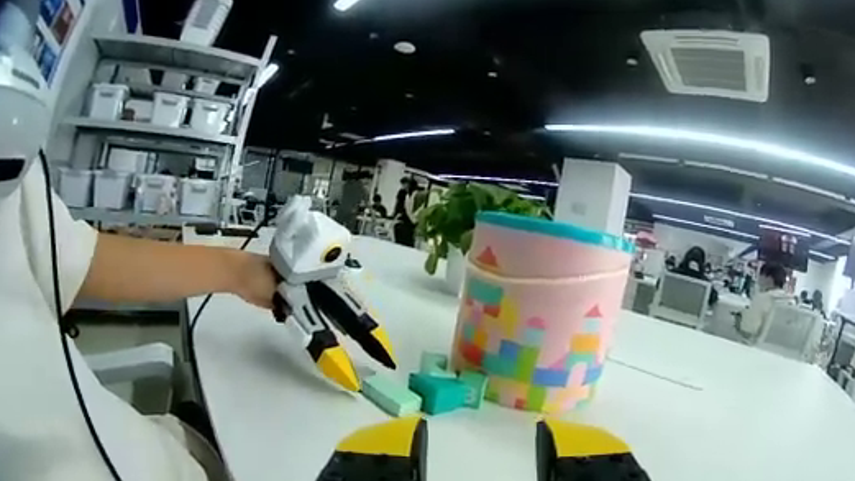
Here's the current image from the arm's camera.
the tub near (537, 317) width estimate: 178 millimeters
straight-line distance the blocks near (429, 389) to the tub near (537, 317): 129 millimeters
